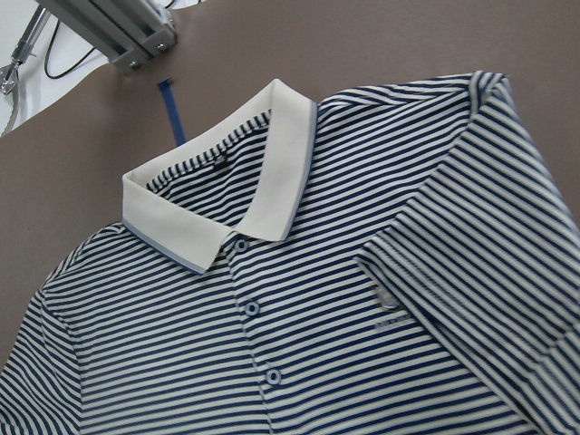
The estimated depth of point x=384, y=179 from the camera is 0.30 m.
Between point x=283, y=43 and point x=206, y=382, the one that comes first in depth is point x=206, y=382.
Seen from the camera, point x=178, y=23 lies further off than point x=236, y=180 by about 0.07 m.
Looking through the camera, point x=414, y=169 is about 0.30 m away.
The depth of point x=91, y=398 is 0.34 m.
